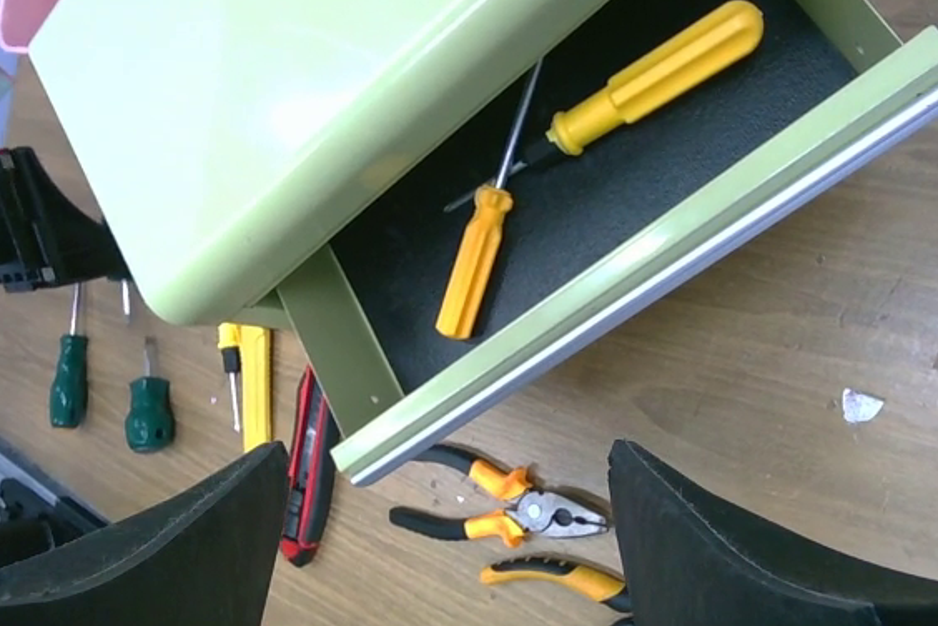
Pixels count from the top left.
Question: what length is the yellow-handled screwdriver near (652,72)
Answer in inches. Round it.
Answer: 4

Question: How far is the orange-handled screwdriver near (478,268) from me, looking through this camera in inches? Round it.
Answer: 11

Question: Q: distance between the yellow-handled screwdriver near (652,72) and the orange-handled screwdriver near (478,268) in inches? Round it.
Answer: 4

